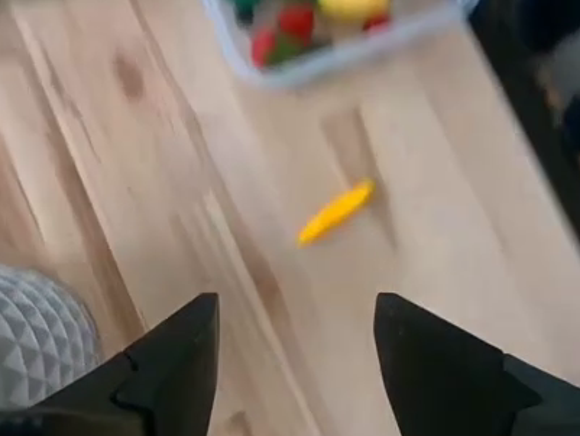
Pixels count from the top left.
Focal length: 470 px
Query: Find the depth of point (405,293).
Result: I'd estimate 34.8cm.
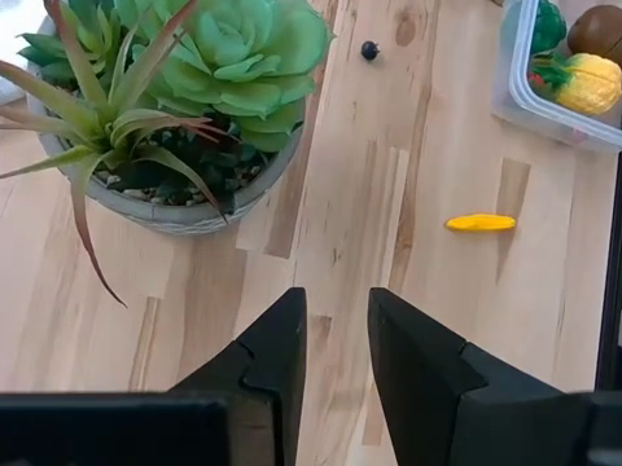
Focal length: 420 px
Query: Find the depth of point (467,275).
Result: I'd estimate 37.6cm.
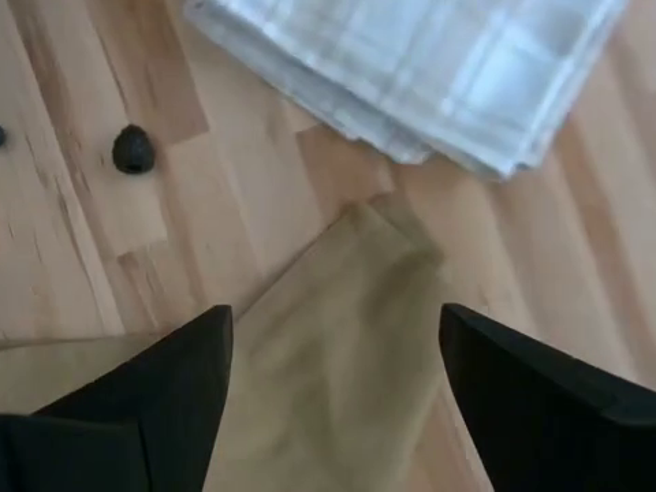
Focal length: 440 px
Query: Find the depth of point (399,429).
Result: I'd estimate 25.1cm.
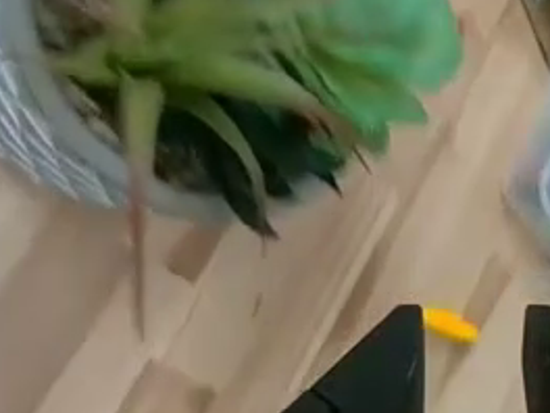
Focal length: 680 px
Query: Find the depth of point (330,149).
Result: I'd estimate 21.0cm.
